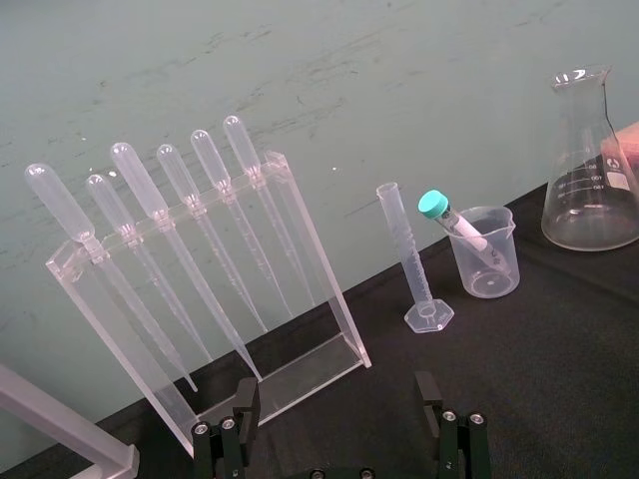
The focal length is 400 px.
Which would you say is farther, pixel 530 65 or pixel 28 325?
pixel 530 65

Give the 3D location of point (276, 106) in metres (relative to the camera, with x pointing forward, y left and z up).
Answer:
(0.572, 0.068, 0.193)

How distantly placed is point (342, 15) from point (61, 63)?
0.374 meters

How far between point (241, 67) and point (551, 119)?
1.849 feet

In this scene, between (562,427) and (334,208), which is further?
(334,208)

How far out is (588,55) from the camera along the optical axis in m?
0.702

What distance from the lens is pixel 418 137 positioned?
0.658 meters

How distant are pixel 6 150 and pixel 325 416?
50.9cm

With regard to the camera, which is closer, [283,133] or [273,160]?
[273,160]

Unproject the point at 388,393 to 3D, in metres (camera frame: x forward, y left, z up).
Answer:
(0.285, -0.047, -0.111)

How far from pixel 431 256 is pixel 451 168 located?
1.107 ft

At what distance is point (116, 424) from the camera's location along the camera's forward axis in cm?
37.5

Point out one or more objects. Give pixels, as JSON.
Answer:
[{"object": "pipette stand", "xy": [201, 259]}]

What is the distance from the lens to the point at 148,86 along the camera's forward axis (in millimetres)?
516

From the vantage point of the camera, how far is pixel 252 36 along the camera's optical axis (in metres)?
0.534

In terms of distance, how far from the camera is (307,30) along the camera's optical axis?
1.818ft

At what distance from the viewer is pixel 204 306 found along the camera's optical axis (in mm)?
615

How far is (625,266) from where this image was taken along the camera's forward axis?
0.293 metres
